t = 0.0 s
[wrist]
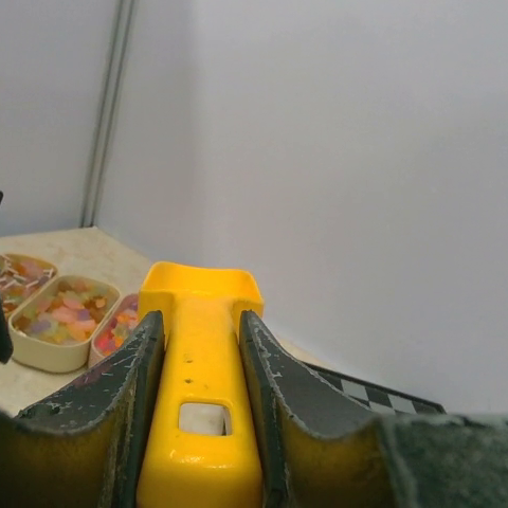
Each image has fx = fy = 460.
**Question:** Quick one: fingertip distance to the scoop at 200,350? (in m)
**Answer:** roughly 0.017 m

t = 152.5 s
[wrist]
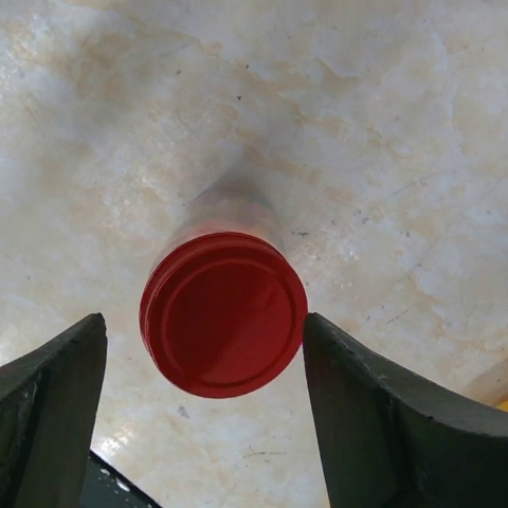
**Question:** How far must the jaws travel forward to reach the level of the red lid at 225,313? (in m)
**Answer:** About 0.012 m, forward only.

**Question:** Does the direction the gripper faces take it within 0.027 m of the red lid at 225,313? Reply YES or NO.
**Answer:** YES

